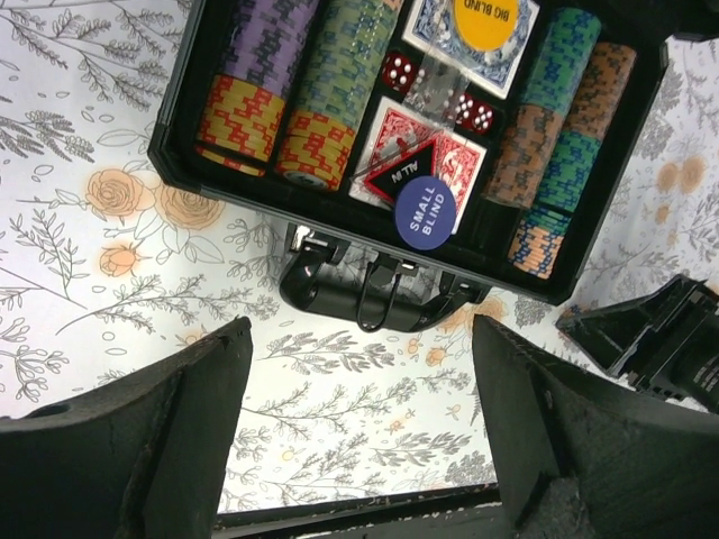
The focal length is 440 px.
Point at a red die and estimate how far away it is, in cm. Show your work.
Pixel: (400, 72)
Endpoints: (392, 88), (409, 59)
Apparent span = sqrt((409 - 392)**2 + (88 - 59)**2) = 34 px
Real span ~ 2.1 cm
Distance from the camera = focal length * real span / apparent span = 440 * 2.1 / 34 = 27.2 cm
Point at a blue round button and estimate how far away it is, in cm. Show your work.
Pixel: (425, 208)
Endpoints: (425, 176), (425, 249)
Apparent span = 249 - 176 = 73 px
Real span ~ 4.7 cm
Distance from the camera = focal length * real span / apparent span = 440 * 4.7 / 73 = 28.3 cm
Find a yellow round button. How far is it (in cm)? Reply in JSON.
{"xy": [485, 23], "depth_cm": 27.2}
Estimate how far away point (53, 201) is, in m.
0.236
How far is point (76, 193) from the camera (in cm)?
23.9
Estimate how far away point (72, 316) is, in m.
0.255
